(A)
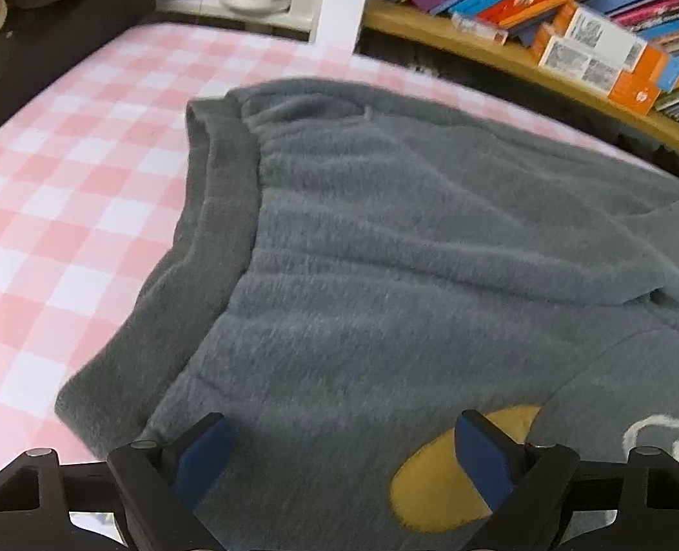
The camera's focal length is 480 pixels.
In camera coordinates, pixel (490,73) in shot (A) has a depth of 483mm.
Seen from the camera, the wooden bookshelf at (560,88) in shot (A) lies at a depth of 434mm.
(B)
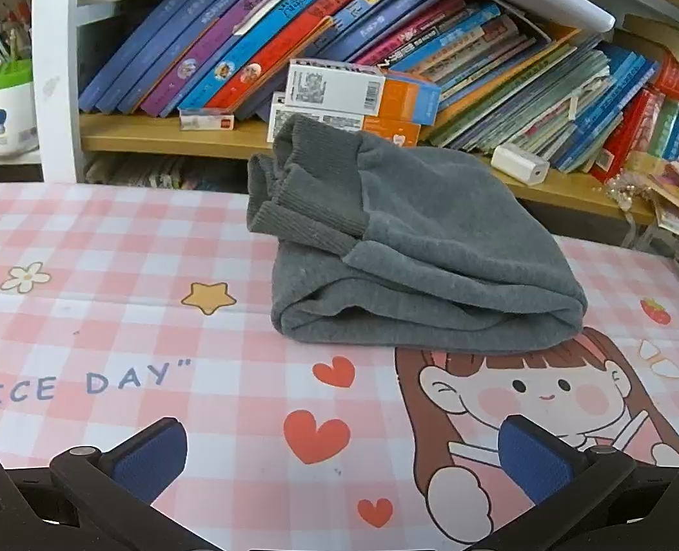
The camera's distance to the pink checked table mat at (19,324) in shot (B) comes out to 255mm.
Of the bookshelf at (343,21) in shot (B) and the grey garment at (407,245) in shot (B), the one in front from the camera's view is the grey garment.
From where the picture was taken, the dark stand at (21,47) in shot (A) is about 284mm away.
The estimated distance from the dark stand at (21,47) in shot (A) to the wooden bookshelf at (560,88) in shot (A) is 497mm.
